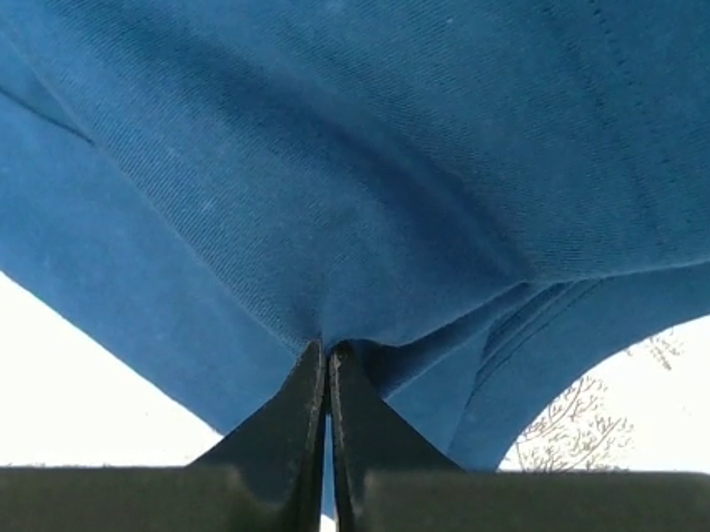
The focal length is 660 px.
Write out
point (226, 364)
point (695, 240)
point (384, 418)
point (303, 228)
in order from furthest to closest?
point (226, 364) > point (303, 228) > point (695, 240) > point (384, 418)

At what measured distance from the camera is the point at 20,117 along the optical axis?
0.18 m

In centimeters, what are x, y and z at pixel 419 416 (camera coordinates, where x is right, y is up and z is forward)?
(1.8, -4.3, 18.6)

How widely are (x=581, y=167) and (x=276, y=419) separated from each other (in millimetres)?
76

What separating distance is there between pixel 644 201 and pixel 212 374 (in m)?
0.14

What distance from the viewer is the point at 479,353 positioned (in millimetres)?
174

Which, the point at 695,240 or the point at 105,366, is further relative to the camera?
the point at 105,366

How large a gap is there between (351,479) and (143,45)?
10.5cm

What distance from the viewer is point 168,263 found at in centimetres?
19.4

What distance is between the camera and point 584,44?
0.379 feet

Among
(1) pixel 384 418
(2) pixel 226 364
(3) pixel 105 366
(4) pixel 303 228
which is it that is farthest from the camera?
(3) pixel 105 366

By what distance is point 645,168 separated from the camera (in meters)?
0.12

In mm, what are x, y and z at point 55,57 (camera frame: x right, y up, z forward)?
(-65, 46, 140)

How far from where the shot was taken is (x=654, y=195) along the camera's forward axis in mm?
123

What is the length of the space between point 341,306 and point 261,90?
5.0cm

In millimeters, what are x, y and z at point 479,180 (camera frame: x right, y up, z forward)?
(26, 18, 137)

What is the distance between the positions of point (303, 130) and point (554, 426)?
0.378ft

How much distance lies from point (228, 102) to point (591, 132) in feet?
0.24

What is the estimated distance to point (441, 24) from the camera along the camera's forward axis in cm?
12.1

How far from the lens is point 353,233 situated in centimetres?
14.3

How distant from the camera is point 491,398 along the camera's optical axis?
186 mm

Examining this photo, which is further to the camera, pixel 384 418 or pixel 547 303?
pixel 547 303

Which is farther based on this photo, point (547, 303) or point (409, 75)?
point (547, 303)
